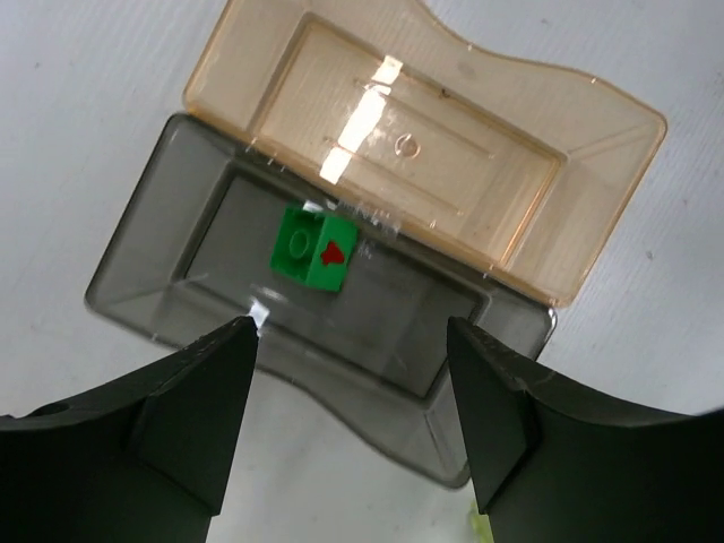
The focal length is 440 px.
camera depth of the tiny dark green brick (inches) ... 7.9
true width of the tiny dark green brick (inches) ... 1.4
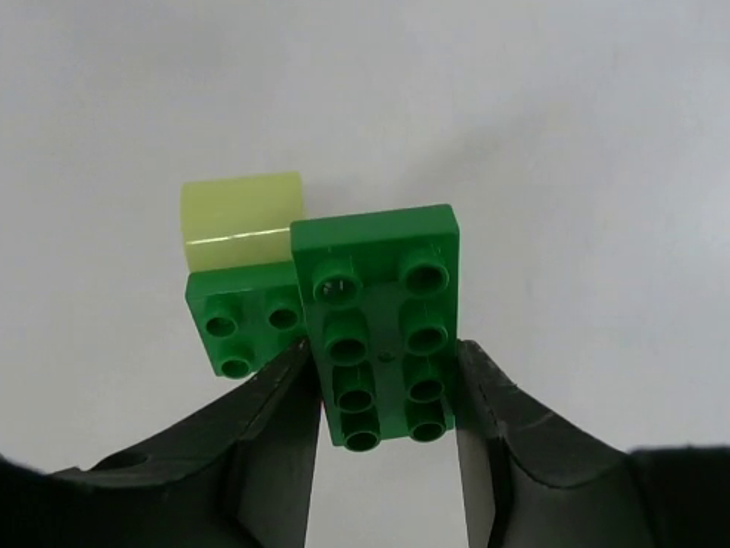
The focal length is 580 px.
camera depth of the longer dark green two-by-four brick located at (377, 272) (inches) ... 4.4
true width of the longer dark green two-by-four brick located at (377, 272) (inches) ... 1.2
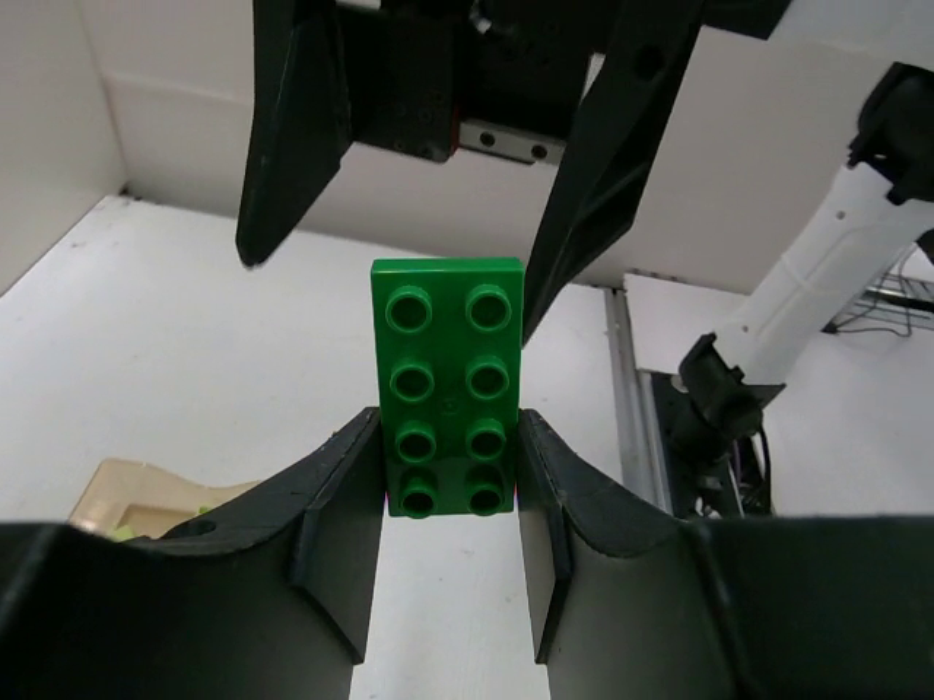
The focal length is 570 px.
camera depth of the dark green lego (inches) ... 4.7
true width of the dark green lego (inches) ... 1.2
